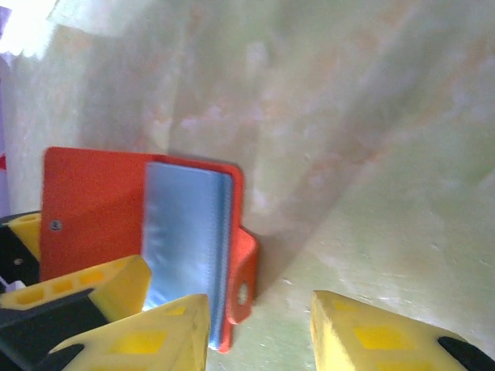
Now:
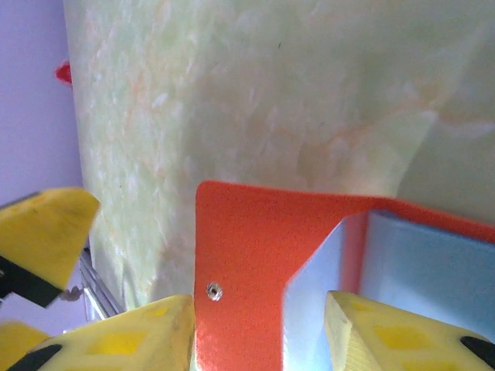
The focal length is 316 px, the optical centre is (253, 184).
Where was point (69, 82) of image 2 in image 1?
[5, 169]
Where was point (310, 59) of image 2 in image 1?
[120, 109]
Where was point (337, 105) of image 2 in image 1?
[131, 129]
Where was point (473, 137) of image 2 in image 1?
[168, 127]
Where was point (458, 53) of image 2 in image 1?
[159, 92]
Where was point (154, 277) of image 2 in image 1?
hidden
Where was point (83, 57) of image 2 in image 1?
[15, 144]
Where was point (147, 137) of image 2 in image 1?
hidden
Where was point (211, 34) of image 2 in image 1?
[83, 107]
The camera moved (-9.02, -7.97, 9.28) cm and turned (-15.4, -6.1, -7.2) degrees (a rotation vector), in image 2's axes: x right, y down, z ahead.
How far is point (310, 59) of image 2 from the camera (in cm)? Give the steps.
In image 1: (120, 109)
Lens distortion: small
Without the rotation = (120, 109) rotated by (15.4, 6.1, 7.2) degrees = (162, 0)
Parallax in x = 162 - 310 = -148 px
Pixels from centre = 162 - 253 = -91 px
Depth = (focal length * move right - pixels from centre * move ahead) / parallax = (316 * (-9.02) - (-91) * 9.28) / (-148) = (-2850.32 - (-844.48)) / (-148) = -2005.84 / (-148) = 13.6 cm
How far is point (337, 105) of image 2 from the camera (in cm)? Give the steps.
In image 1: (131, 129)
Lens distortion: small
Without the rotation = (131, 129) rotated by (15.4, 6.1, 7.2) degrees = (173, 24)
Parallax in x = 173 - 337 = -164 px
Pixels from centre = 173 - 253 = -80 px
Depth = (focal length * move right - pixels from centre * move ahead) / parallax = (316 * (-9.02) - (-80) * 9.28) / (-164) = (-2850.32 - (-742.4)) / (-164) = -2107.92 / (-164) = 12.9 cm
